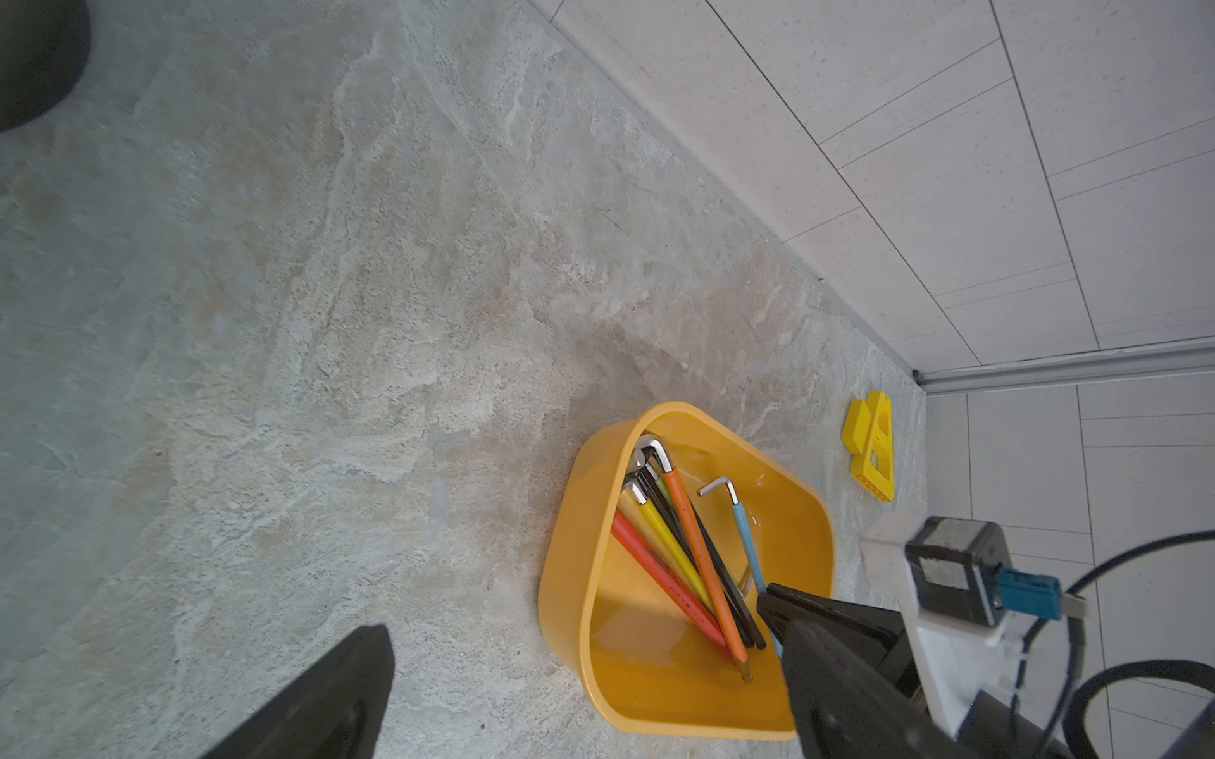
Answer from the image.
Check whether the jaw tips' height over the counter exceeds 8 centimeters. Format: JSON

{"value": true}

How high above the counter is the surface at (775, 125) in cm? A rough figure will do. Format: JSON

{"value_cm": 6}

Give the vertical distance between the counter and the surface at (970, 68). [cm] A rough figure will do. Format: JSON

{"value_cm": 18}

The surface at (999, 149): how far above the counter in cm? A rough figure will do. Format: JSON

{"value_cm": 17}

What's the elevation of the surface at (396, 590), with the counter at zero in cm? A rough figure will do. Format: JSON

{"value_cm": 0}

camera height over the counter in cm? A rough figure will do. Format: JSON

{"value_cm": 23}

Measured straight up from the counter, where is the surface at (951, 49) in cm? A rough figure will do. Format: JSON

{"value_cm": 17}

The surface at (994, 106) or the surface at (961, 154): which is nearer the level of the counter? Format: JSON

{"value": "surface at (961, 154)"}

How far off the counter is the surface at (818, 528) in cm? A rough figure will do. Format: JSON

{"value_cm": 6}

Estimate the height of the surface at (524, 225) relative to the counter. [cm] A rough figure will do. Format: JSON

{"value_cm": 0}

